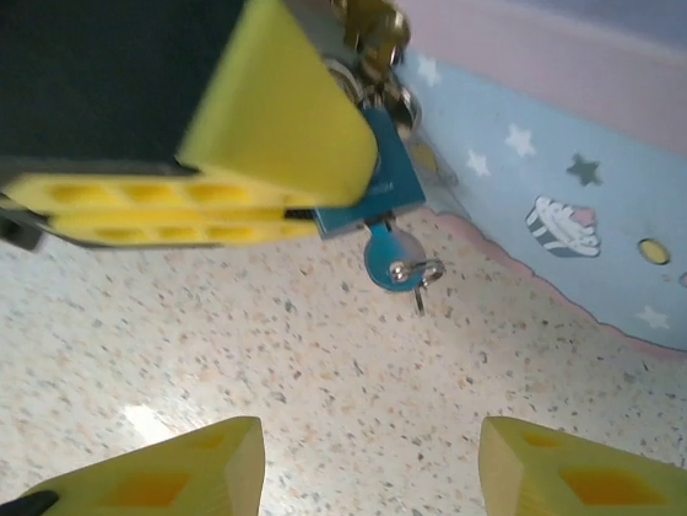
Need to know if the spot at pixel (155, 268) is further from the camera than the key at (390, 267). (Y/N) Y
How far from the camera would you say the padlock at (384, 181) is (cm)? 10.4 centimetres
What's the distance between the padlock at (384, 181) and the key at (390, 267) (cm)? 1.9 centimetres
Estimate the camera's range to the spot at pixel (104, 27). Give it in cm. 7.6 centimetres
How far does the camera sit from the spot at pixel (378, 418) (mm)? 192 millimetres
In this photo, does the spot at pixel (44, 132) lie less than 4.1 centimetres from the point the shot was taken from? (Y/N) N
